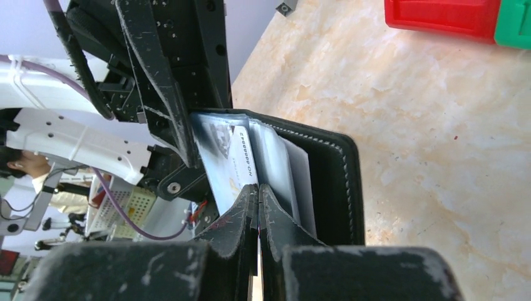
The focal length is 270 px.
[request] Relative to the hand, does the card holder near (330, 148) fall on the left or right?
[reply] I'd say right.
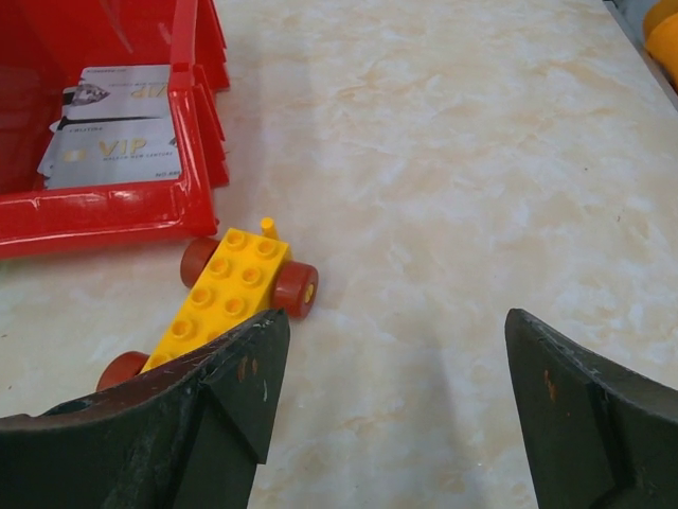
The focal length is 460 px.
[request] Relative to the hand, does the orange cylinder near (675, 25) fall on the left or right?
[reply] I'd say right.
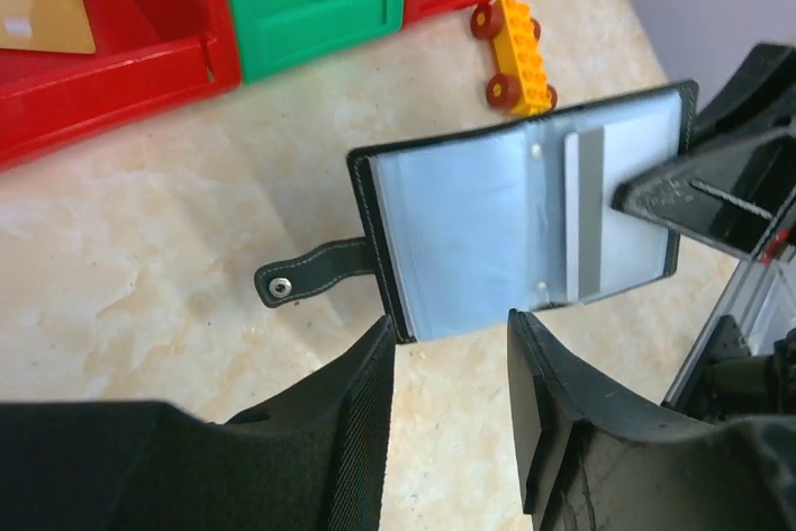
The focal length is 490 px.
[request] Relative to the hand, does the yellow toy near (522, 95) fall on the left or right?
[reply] I'd say right.
